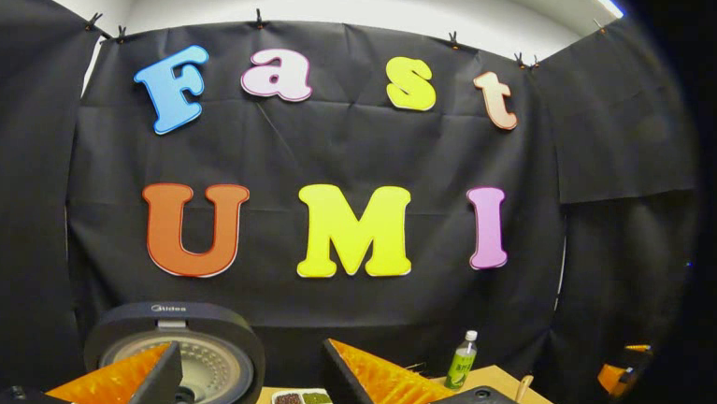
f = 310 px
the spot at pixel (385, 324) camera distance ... 85.0 cm
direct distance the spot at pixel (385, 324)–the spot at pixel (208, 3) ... 154.2 cm
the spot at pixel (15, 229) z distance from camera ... 37.4 cm
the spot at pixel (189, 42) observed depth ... 80.4 cm
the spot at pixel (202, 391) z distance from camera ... 27.3 cm
